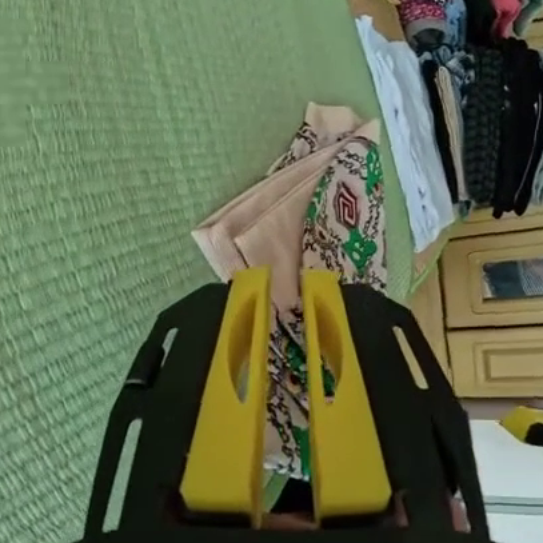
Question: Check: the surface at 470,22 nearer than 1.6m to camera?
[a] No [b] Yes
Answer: [b] Yes

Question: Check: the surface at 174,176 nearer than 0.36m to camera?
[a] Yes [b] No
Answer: [a] Yes

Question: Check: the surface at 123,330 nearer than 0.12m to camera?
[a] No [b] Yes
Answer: [a] No

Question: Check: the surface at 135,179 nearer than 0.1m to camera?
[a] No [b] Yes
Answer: [a] No

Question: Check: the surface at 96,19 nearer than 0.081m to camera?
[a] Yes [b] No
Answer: [b] No

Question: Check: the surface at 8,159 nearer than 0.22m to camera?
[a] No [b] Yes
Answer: [b] Yes

